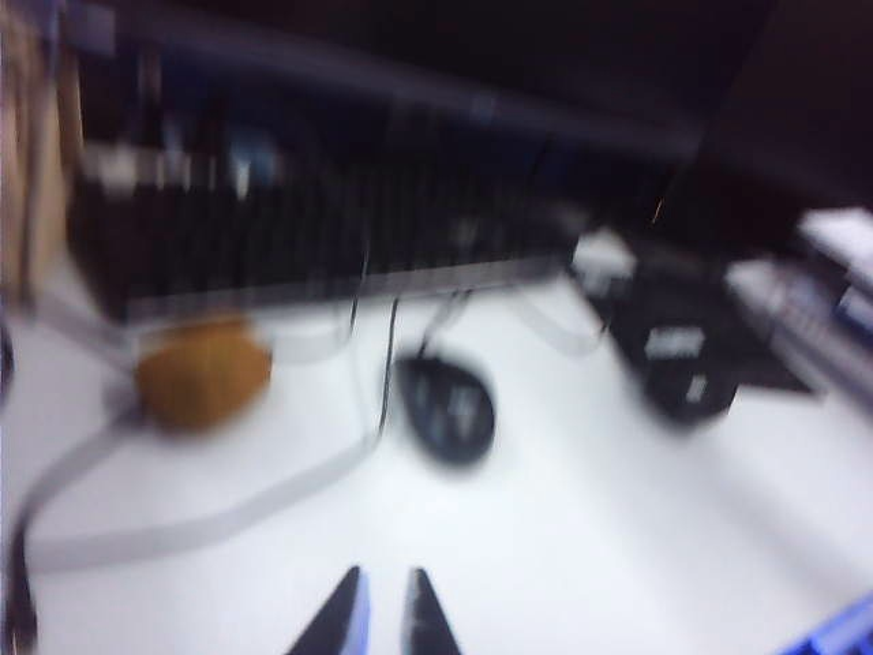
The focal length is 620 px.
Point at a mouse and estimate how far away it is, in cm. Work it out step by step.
Location: (446, 401)
Opposite edges: (439, 358), (457, 464)
Size in the image = sqrt((457 - 439)**2 + (464 - 358)**2) = 108 px
True size ~ 7.1 cm
Depth = focal length * true size / size in the image = 620 * 7.1 / 108 = 40.8 cm
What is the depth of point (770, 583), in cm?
39.5
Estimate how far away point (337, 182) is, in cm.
54.7
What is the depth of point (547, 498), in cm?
38.8
